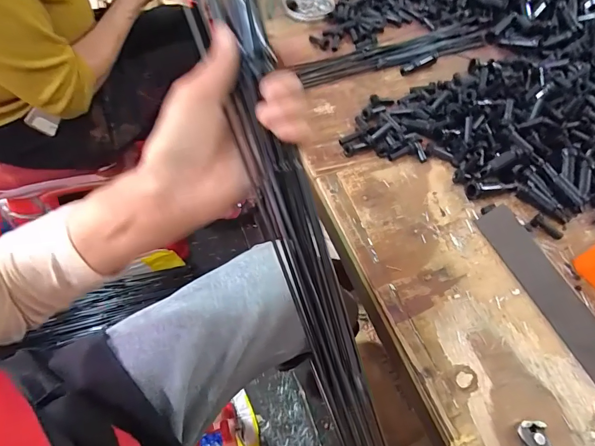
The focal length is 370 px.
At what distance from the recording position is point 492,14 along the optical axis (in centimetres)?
67.2

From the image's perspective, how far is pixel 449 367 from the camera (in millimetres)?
367

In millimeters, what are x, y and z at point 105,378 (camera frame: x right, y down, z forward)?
(-222, 180, 427)

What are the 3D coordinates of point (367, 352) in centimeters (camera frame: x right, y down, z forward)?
(19.9, 36.9, 105.5)

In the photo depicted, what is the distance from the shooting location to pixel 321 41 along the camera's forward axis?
622mm

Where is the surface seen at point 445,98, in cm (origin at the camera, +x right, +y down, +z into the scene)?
(20.9, -17.5, 53.6)

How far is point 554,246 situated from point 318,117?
34.5 cm

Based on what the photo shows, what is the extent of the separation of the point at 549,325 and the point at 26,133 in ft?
2.98

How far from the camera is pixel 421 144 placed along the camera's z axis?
514 mm

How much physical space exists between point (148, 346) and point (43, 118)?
48.0cm

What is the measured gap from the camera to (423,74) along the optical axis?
1.966 ft

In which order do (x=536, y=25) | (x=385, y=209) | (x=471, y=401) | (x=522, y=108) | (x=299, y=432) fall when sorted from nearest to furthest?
(x=471, y=401) → (x=385, y=209) → (x=522, y=108) → (x=536, y=25) → (x=299, y=432)

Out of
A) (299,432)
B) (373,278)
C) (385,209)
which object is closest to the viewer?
(373,278)

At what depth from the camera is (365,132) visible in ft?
1.68

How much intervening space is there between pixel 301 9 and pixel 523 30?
383mm

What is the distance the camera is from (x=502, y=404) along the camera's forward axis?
1.156ft

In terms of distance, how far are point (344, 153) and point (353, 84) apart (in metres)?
0.15

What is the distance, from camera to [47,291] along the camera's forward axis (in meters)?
0.32

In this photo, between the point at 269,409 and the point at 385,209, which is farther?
the point at 269,409

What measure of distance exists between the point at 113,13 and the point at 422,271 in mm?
647

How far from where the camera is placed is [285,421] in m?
0.97

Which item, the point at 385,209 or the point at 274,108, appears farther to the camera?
the point at 385,209
